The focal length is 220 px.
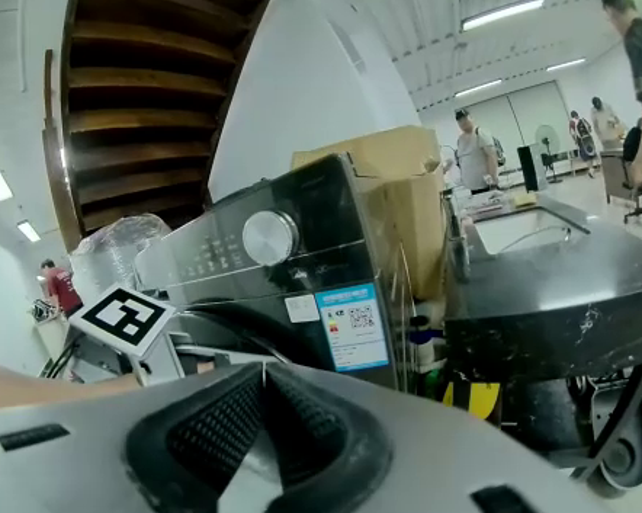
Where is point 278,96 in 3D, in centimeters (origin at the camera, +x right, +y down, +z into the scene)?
(-25.6, -114.2, 133.4)

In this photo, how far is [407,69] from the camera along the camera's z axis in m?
3.15

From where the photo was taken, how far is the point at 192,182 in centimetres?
175.7

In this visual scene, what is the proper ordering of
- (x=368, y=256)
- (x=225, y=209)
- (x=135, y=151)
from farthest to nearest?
(x=135, y=151)
(x=225, y=209)
(x=368, y=256)

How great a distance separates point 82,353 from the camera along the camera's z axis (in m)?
0.11

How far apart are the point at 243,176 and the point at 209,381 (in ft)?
6.17

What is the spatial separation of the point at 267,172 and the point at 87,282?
1.40 meters

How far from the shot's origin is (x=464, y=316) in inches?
13.89

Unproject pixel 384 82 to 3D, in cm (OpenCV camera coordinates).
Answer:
(58.1, -139.8, 153.5)

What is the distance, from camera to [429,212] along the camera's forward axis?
2.293 feet

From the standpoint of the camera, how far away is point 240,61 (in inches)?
49.25

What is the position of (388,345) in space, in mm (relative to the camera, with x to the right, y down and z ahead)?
(81, 103, 252)

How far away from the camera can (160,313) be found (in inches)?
5.89

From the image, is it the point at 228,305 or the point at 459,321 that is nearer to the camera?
the point at 228,305

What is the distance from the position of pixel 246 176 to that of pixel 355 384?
1869 mm

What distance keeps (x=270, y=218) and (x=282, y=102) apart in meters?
1.54

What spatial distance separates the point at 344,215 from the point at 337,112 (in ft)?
4.52

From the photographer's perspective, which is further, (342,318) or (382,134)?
(382,134)

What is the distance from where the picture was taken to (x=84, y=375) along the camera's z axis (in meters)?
0.11

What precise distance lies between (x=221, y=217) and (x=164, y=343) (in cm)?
18.1

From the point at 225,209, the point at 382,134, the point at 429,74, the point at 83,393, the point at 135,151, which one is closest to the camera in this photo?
the point at 83,393

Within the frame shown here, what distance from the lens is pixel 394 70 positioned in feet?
5.50

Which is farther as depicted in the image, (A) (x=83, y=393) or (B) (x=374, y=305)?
(B) (x=374, y=305)
